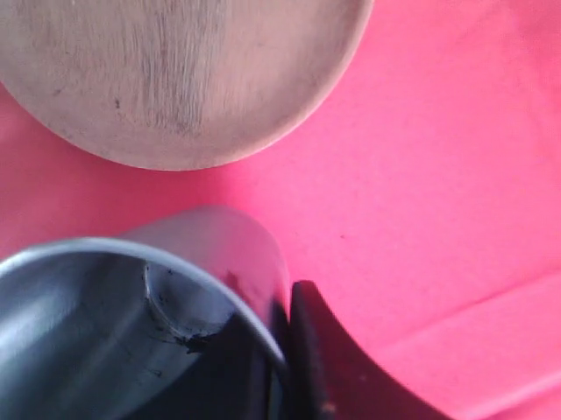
Which sits further from the lens, the spot at pixel (x=314, y=58) or the spot at pixel (x=525, y=381)?
spot at pixel (x=525, y=381)
Determine the distance from the spot at pixel (x=262, y=76) to the spot at pixel (x=195, y=294). I need it in cm. Just the number.
8.8
How much is the distance from the spot at pixel (x=446, y=318) to the spot at pixel (x=314, y=58)? I need it in cm. Just the number.
12.5
How far does the spot at pixel (x=343, y=18) sit from the spot at pixel (x=525, y=381)? I need it in cm. Just the number.
17.7
How far away from the viewer does the spot at pixel (x=479, y=224) sit? I need it in cm. Just the number.
18.4
